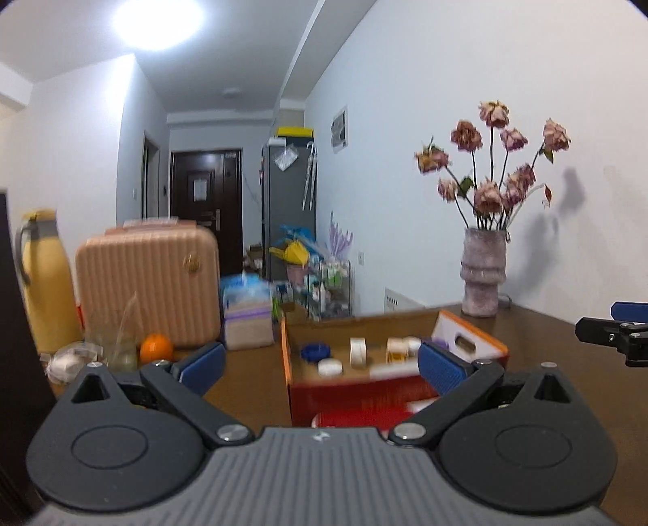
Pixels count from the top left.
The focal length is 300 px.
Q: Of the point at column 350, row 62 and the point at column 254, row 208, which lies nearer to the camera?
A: The point at column 350, row 62
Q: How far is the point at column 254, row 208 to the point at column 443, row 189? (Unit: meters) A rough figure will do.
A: ~4.2 m
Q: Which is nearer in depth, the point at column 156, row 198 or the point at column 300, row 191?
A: The point at column 300, row 191
